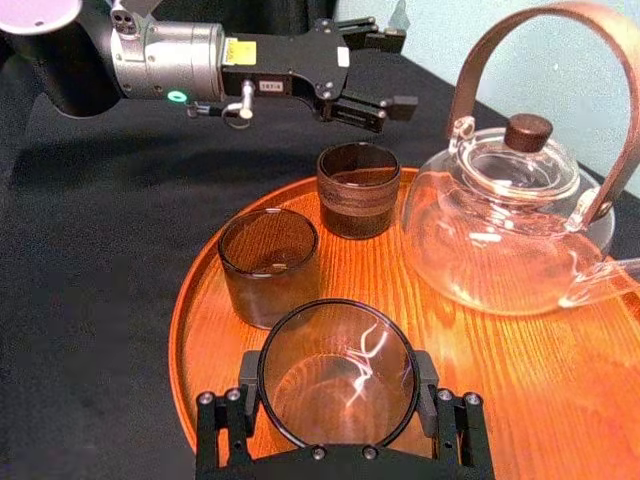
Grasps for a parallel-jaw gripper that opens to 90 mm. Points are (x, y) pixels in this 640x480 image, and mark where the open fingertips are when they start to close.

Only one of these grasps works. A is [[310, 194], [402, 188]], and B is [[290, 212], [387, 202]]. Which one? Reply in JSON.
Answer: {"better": "A", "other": "finger_hits_object"}

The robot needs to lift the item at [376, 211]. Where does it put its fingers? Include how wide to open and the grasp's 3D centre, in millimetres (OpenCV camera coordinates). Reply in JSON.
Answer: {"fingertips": [[307, 190], [408, 193]], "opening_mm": 90, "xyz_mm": [31, -48, 350]}

